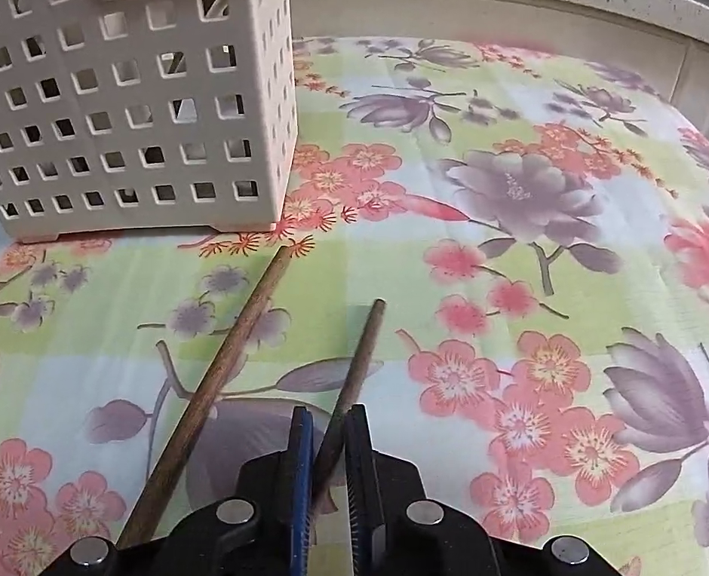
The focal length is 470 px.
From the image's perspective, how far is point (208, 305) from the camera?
0.164 m

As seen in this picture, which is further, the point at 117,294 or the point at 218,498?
the point at 117,294

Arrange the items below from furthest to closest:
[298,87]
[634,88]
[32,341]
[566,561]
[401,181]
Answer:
[634,88] > [298,87] > [401,181] > [32,341] > [566,561]

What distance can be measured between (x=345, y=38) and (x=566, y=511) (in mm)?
378

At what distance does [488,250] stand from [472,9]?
0.279 metres

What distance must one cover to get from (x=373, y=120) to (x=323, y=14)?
16.8 cm

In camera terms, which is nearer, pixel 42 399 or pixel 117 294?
pixel 42 399

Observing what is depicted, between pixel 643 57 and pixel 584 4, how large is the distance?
0.103 meters

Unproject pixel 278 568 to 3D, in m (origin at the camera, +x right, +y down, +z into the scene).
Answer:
(-0.012, 0.046, 0.066)

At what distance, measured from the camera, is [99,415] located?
13.2 cm

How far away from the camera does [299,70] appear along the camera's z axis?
314mm

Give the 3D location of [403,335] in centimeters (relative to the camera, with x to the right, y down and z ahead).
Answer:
(1.6, 1.6, 15.6)

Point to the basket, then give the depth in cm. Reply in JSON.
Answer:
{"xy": [113, 114], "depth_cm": 14.2}

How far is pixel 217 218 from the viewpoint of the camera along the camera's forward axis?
0.182 metres

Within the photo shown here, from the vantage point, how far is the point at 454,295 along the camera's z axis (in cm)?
16.8

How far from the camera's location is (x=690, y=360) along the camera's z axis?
0.483 feet

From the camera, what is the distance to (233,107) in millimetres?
146

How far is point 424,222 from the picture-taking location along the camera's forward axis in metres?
0.195
